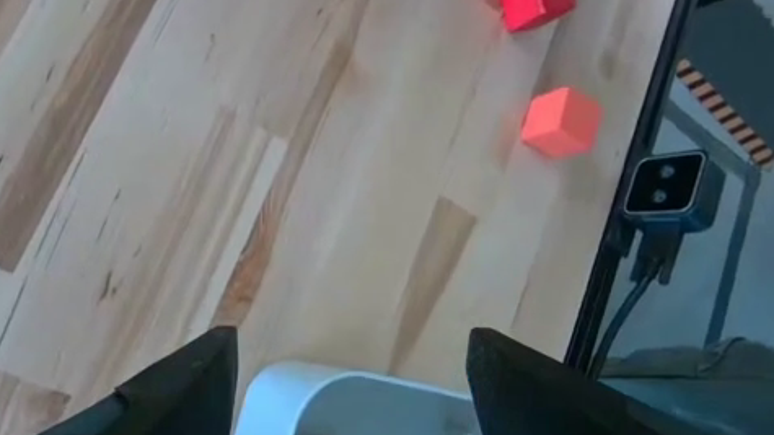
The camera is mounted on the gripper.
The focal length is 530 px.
Q: Can you estimate how wide the orange cube @ column 562, row 119 actually is in centimeters? Reply in plain English.
A: I'd put it at 4.4 centimeters.
